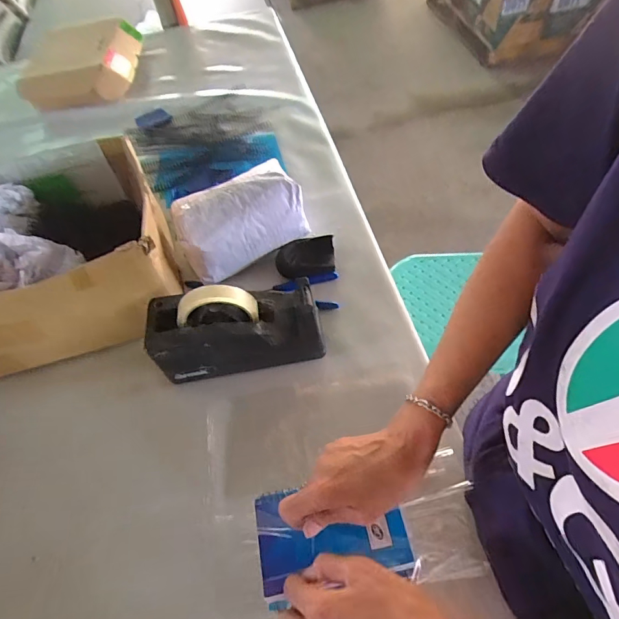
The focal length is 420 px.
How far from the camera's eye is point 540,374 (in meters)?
0.243

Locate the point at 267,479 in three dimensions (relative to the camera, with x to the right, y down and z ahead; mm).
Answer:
(-46, 185, 462)

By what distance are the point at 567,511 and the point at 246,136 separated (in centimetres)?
73.9

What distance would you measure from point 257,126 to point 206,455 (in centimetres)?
60.5

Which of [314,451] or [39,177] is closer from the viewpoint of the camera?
[314,451]

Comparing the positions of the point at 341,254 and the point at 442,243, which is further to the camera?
the point at 442,243

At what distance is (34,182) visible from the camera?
596mm

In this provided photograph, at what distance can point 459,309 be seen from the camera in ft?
1.170

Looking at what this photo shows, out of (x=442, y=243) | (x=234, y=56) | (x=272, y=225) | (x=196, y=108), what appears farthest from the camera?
(x=442, y=243)

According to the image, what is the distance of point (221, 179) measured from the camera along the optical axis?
2.489 ft

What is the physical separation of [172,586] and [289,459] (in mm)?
165

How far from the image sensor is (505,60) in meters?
2.001

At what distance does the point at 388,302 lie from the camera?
1.894 ft

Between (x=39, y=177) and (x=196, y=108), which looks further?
(x=196, y=108)

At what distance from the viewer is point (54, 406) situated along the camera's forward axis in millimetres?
532

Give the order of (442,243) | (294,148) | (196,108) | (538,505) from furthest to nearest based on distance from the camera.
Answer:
(442,243)
(196,108)
(294,148)
(538,505)

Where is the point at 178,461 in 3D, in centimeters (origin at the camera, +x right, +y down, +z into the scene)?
(-14.9, 17.3, 48.2)

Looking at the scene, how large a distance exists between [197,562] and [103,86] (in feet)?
2.995

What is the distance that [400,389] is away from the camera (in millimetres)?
496

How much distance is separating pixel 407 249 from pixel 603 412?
1448 millimetres

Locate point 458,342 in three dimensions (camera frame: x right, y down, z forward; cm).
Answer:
(12.3, 2.8, 35.0)

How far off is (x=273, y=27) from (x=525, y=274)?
1.024 meters

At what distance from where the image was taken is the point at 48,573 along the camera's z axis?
1.415 ft
